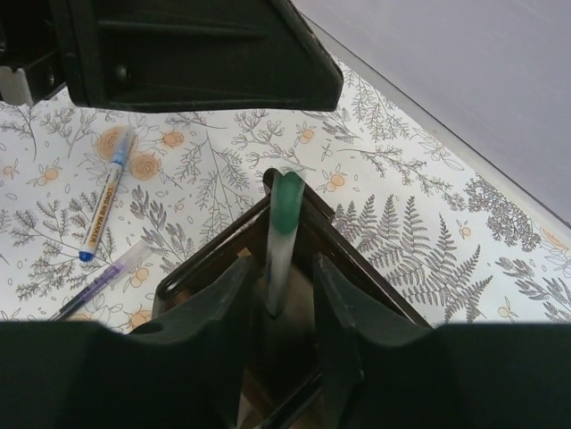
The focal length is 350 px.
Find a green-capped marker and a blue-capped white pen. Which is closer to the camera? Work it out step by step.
Green-capped marker: at (288, 187), depth ~ 15.3 cm
Blue-capped white pen: at (126, 136), depth ~ 33.8 cm
Depths: 15.3 < 33.8
Answer: green-capped marker
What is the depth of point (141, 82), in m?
0.11
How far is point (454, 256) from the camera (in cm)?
30.6
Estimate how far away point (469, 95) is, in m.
0.34
